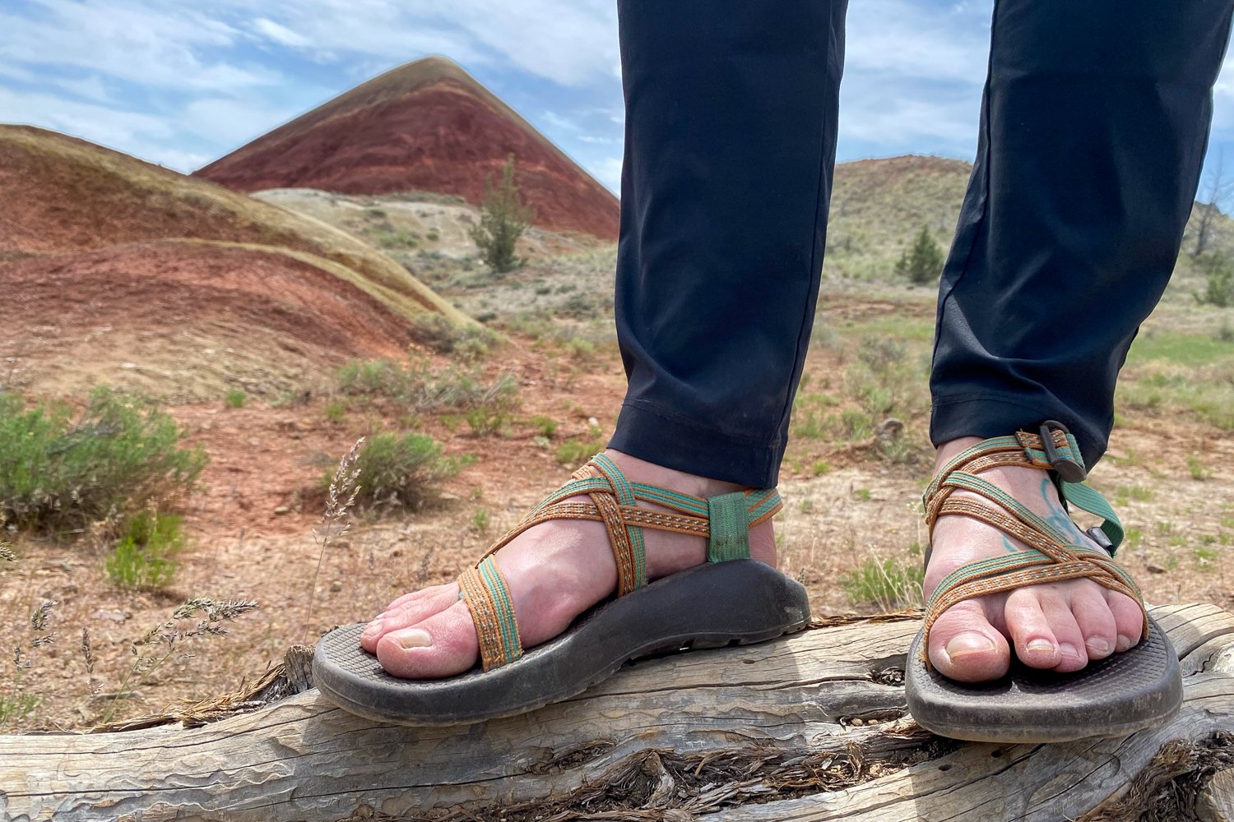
* **the sandal located at (605, 625) actual length:** 250 mm
* **estimated width of the sandal located at (605, 625):** 97 mm
* **the sandal located at (605, 625) depth value:** 511 mm
